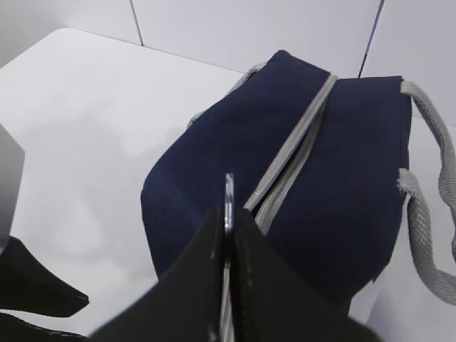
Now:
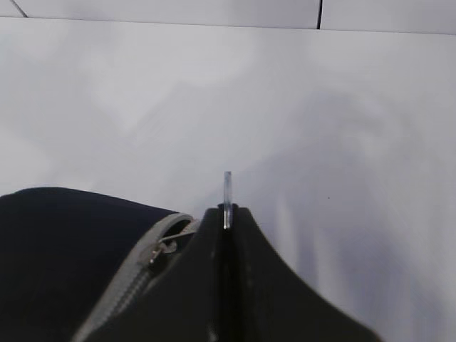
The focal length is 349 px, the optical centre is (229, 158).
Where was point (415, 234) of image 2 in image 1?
[400, 247]
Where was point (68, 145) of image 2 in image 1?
[161, 135]
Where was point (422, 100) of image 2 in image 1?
[421, 164]
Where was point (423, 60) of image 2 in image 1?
[426, 140]
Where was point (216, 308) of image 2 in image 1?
on the gripper
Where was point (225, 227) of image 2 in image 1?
on the gripper
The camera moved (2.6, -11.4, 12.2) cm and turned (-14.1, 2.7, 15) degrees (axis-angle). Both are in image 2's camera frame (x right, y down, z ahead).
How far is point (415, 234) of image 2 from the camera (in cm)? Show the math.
Same point in image 1: (400, 247)
Lens distortion: small
With the camera's turn undone = (400, 247) rotated by (14.1, -2.7, -15) degrees = (383, 116)
Shift in y = 116 - 234 = -118 px
Pixels from centre = 116 - 158 = -42 px
Depth = (focal length * move down - pixels from centre * move ahead) / shift = (349 * (-11.4) - (-42) * 12.2) / (-118) = (-3978.6 - (-512.4)) / (-118) = -3466.2 / (-118) = 29.4 cm
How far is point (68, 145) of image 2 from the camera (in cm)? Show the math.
Same point in image 1: (161, 135)
Lens distortion: small
With the camera's turn undone = (161, 135) rotated by (14.1, -2.7, -15) degrees = (125, 68)
Shift in y = 68 - 145 = -77 px
Pixels from centre = 68 - 158 = -90 px
Depth = (focal length * move down - pixels from centre * move ahead) / shift = (349 * (-11.4) - (-90) * 12.2) / (-77) = (-3978.6 - (-1098)) / (-77) = -2880.6 / (-77) = 37.4 cm
